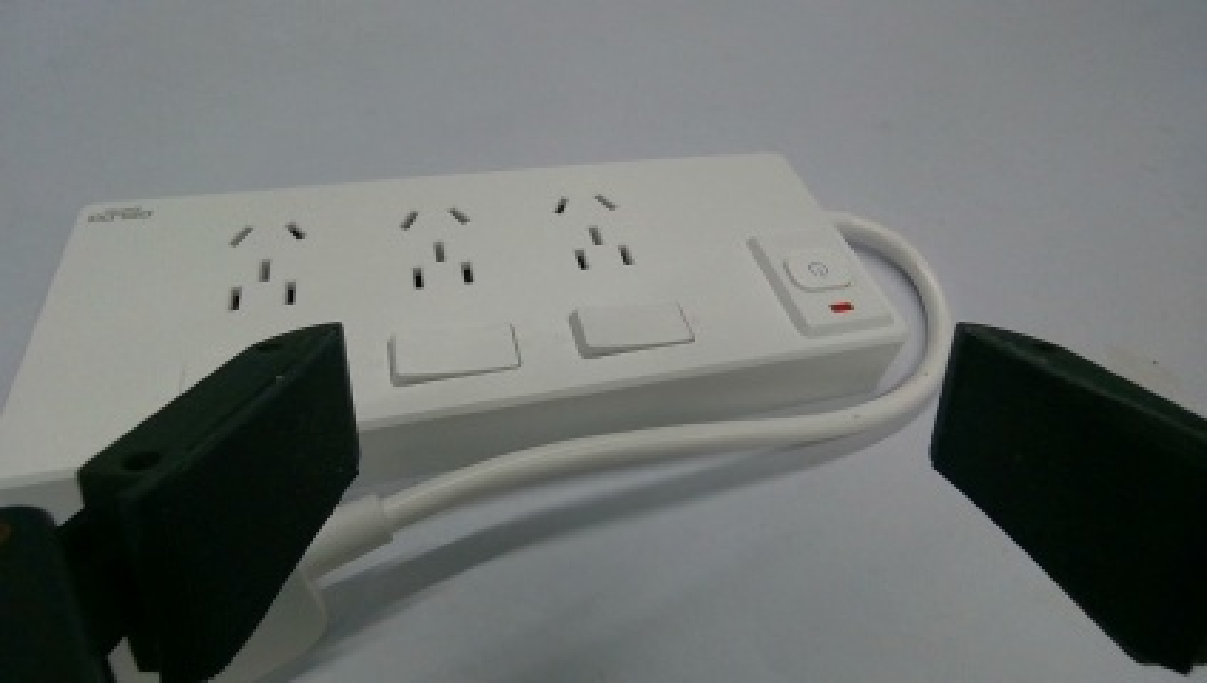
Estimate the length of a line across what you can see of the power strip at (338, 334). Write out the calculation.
Real size ≈ 21.3 cm
Opposite edges: (25, 360), (882, 291)
Size in the image = √((882 - 25)² + (360 - 291)²) = 860 px
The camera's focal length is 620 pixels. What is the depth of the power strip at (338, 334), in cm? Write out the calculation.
Distance = focal length × real size / size in the image = 620 × 21.3 / 860 = 15.4 cm
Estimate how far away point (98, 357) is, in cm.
13.8
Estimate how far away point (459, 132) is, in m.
0.249
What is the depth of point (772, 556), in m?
0.150
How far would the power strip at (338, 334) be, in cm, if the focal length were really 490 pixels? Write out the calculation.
Distance = focal length × real size / size in the image = 490 × 21.3 / 860 = 12.1 cm
